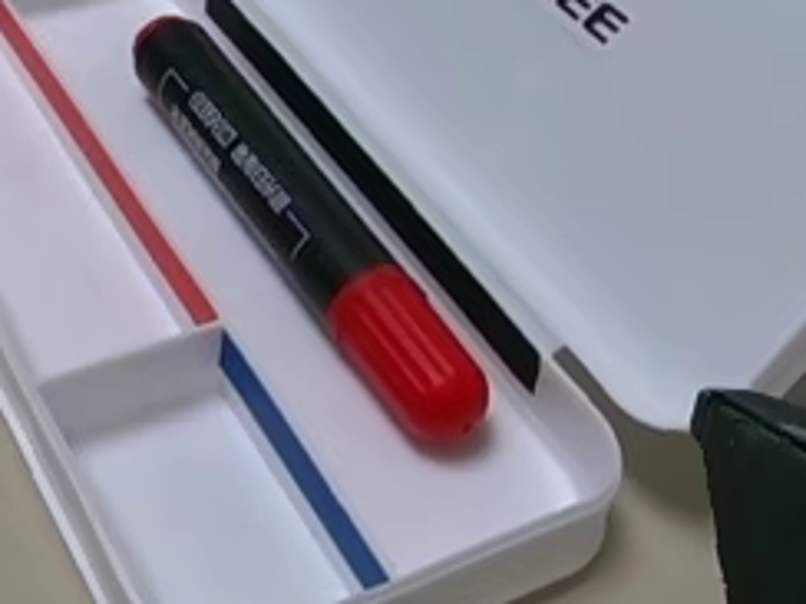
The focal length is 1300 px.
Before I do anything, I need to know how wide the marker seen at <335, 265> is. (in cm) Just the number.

1.7

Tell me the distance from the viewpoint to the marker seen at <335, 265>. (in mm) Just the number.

240

